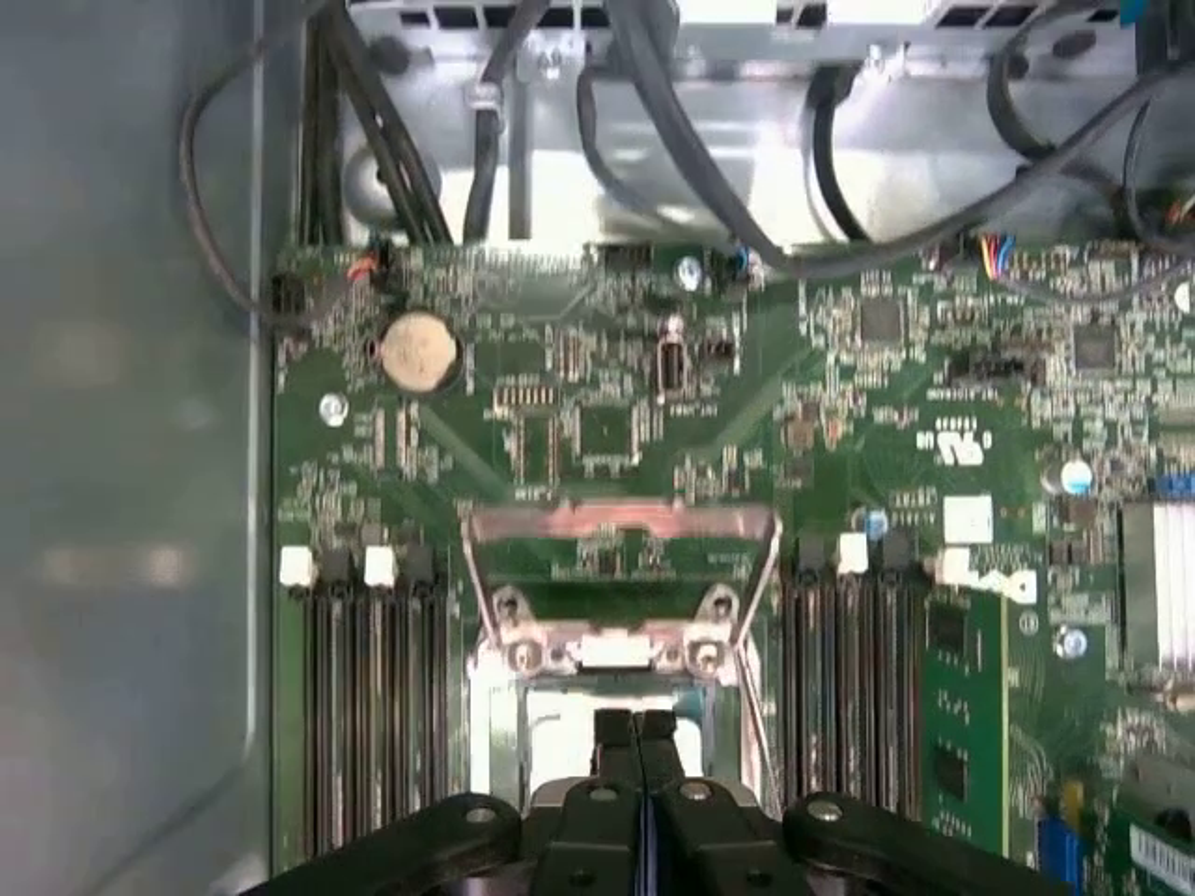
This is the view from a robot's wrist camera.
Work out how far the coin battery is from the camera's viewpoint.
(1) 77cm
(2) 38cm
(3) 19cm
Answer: 3
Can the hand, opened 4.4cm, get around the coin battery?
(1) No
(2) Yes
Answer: 2
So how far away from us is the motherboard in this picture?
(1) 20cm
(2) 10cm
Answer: 1
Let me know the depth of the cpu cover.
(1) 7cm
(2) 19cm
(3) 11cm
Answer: 2
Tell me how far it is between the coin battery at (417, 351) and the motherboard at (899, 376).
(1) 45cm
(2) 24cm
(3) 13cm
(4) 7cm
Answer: 3
